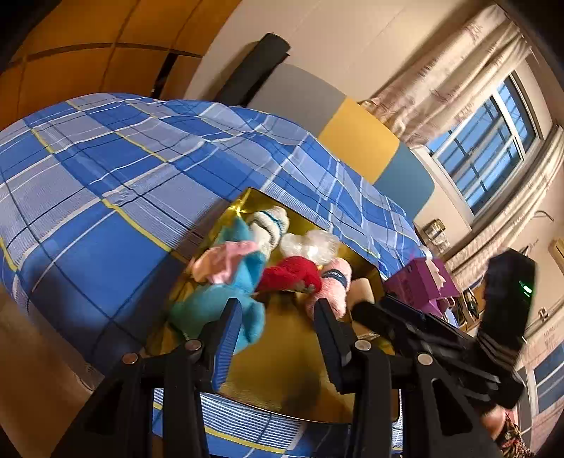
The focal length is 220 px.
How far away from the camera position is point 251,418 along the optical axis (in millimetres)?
154

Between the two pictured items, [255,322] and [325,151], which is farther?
[325,151]

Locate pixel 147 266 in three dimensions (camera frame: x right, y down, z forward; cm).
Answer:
(-13.8, 2.1, 20.2)

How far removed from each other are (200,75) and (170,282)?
1440 millimetres

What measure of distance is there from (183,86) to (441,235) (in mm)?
2145

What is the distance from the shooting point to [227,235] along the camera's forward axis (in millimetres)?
237

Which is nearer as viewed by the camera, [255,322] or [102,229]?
[255,322]

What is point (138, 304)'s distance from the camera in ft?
0.56

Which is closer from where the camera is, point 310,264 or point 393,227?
point 310,264

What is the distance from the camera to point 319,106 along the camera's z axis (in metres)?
0.88

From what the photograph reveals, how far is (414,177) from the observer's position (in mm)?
1007

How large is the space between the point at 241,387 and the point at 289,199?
0.38m

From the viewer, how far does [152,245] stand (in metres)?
0.22

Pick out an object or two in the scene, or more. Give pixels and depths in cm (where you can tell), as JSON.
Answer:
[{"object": "red sock", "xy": [292, 275], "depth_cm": 23.5}, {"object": "shiny gold tray", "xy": [282, 380], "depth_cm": 19.6}, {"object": "purple box", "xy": [419, 282], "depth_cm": 27.5}, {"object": "white striped sock", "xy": [267, 225], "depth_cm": 27.6}, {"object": "blue band", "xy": [336, 276]}, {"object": "window", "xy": [486, 140]}]

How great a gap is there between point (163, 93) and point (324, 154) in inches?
36.27

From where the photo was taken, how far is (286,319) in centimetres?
25.4

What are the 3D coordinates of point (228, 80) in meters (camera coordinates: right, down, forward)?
(-0.259, -0.896, 0.895)

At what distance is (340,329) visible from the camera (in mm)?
88
